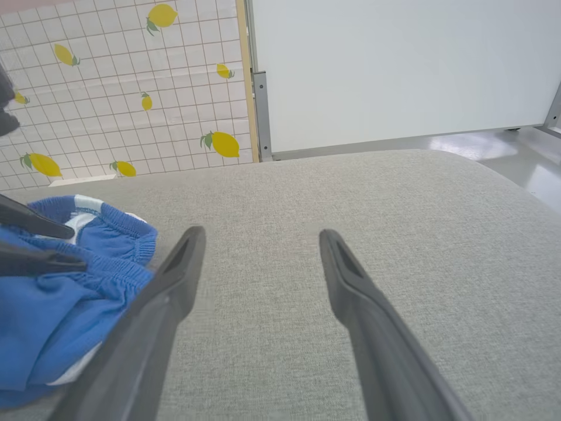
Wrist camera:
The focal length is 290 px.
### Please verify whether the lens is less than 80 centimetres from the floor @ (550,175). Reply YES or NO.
NO

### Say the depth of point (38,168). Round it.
Around 85 centimetres

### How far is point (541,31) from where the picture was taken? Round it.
Around 101 centimetres

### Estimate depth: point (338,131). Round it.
Around 112 centimetres

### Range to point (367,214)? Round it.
Around 30 centimetres

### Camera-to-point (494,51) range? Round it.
Around 103 centimetres

